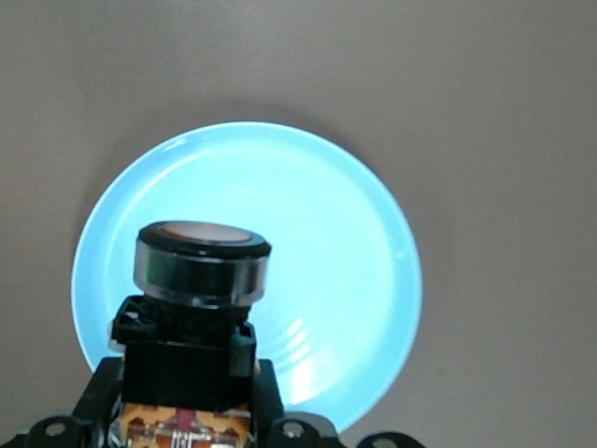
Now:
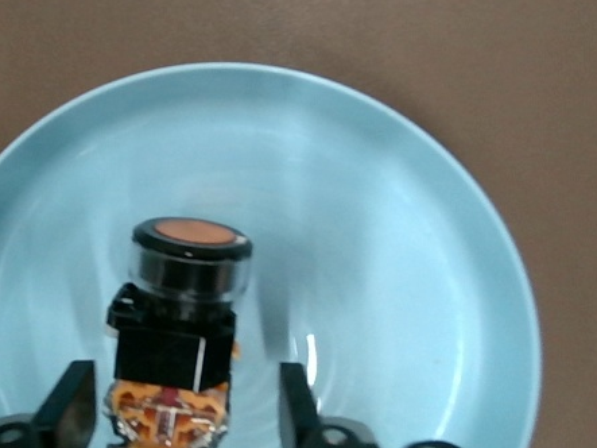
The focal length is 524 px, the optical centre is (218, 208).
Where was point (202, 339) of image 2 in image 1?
moved
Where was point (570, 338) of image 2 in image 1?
[442, 255]
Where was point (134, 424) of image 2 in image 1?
moved
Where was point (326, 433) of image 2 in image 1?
on the gripper
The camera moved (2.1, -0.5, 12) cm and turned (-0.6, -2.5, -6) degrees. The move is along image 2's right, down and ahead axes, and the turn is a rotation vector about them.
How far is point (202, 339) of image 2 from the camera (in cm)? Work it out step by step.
Match in image 1: it moved, so can't triangulate
Estimated depth: about 14.5 cm
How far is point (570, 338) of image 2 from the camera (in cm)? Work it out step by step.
Match in image 1: (442, 255)
Lens distortion: small
With the camera's turn undone = (442, 255) rotated by (0.6, 2.5, 6) degrees = (463, 275)
Disparity in x = 463 - 570 = -107 px
Pixels from centre = 463 - 218 = 245 px
Depth = (focal length * move right - pixels from centre * move ahead) / disparity = (524 * 2.1 - 245 * 12) / (-107) = (1100.4 - 2940) / (-107) = -1839.6 / (-107) = 17.2 cm
